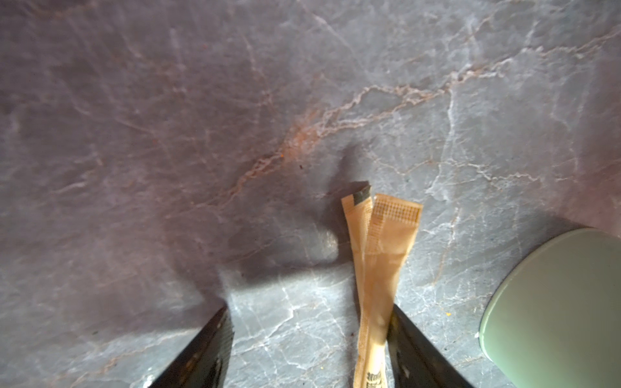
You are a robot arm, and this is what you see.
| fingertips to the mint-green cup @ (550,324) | 0.119 m |
